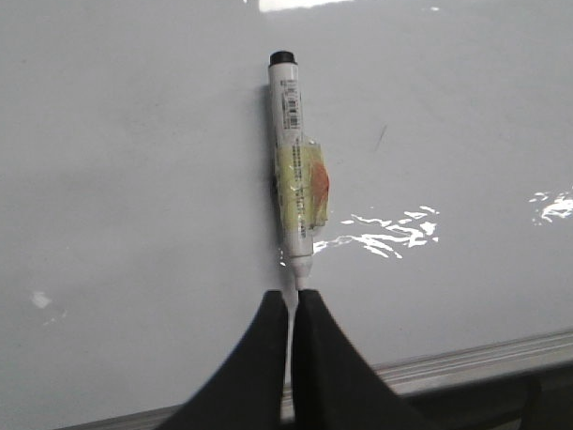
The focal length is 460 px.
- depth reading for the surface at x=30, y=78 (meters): 0.251
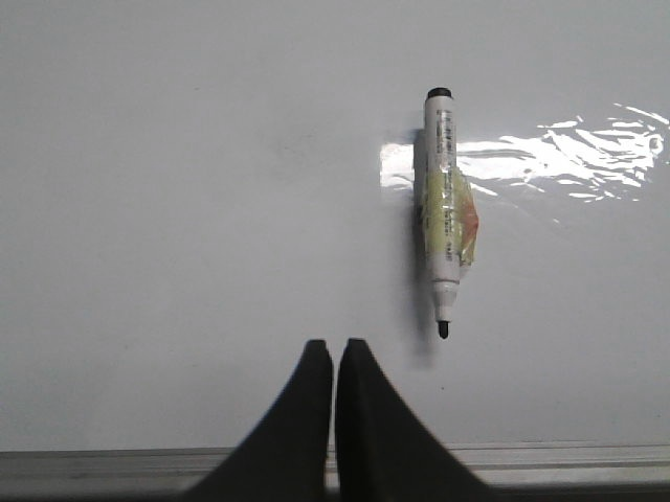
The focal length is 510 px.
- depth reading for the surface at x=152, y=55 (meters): 0.312
